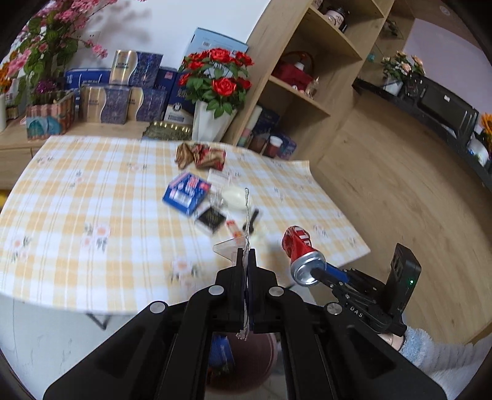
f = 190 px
Prompt: in camera coordinates (x right, y down, z forward), what is the position of the black packet? use mm.
Response: (-71, 29, 414)

Prompt: If the camera's axes are x right, y down, z forward, what are the coordinates of the white cup lid relative to the camera, in mm?
Response: (-24, -24, 519)

